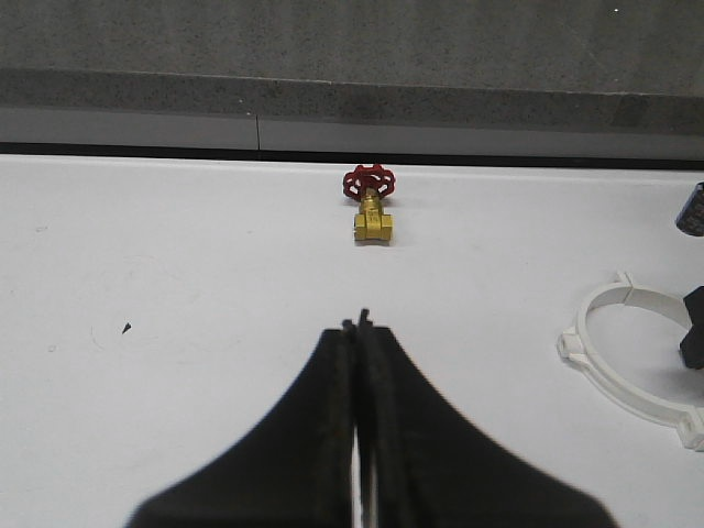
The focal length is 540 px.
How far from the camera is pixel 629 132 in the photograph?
0.593m

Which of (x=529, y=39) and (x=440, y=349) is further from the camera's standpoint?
(x=529, y=39)

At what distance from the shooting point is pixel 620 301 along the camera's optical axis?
0.467 meters

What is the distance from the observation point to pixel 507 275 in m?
0.485

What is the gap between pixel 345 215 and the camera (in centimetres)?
53.5

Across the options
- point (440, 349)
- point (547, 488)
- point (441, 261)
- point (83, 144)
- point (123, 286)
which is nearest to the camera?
point (547, 488)

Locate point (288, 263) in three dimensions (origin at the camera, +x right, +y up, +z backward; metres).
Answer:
(-0.057, -0.021, -0.479)

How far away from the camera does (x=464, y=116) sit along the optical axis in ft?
1.871

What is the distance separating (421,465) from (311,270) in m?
0.411

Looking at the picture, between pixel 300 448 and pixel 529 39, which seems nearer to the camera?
pixel 300 448

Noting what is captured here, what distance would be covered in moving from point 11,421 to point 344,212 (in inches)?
12.50

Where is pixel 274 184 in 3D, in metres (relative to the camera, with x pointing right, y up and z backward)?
(-0.083, 0.058, -0.567)

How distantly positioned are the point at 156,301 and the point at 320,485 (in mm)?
407

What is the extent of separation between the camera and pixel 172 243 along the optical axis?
0.489m

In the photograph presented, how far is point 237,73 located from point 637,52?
1.474 feet

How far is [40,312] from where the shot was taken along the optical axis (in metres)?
0.422

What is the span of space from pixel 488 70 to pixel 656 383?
343 mm

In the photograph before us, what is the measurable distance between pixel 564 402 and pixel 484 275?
0.428 ft

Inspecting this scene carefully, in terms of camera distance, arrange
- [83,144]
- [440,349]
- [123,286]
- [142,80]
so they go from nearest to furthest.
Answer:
[440,349], [123,286], [142,80], [83,144]

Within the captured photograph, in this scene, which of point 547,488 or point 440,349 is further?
point 440,349

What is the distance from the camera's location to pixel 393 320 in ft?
1.436

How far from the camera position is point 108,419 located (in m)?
0.359

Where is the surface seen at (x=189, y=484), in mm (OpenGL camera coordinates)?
(-19, -28, -62)
